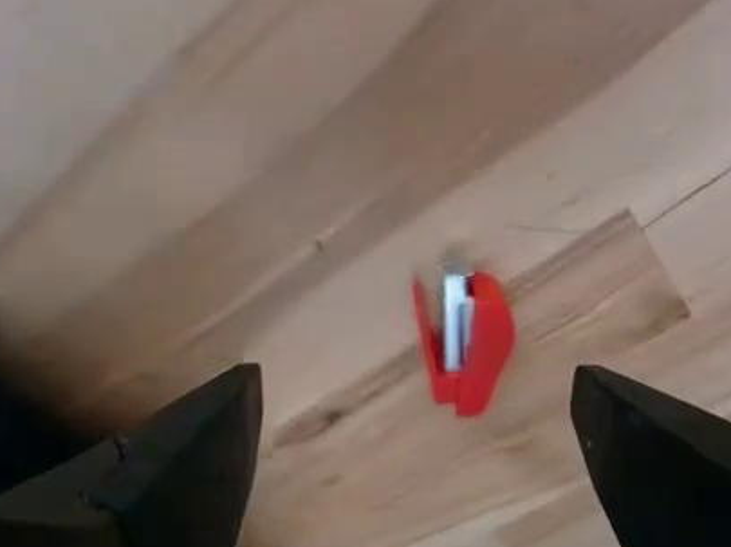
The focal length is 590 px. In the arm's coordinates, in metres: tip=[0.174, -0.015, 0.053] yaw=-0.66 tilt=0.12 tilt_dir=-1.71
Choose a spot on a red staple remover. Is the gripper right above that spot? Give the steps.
Red staple remover: at (471, 340)
Where the gripper would land: (383, 257)
Gap right in the picture ≈ 0.025 m
Gap up in the picture ≈ -0.021 m
Picture right, in the arm's axes = (cos(yaw), sin(yaw)) = (cos(-0.66), sin(-0.66)) = (0.790, -0.613)
Picture up, in the arm's axes = (-sin(yaw), cos(yaw)) = (0.613, 0.790)
Move = gap right × picture right + gap up × picture up = 0.025 × (0.790, -0.613) + (-0.021) × (0.613, 0.790) = (0.007, -0.032) m
Goal = tip + move = (0.174, -0.015) + (0.007, -0.032) = (0.181, -0.047) m
Distance to move = √(0.007² + (-0.032)²) = 0.033 m
Lined up (within 0.02 m)? 0.033 ≥ 0.02, so no
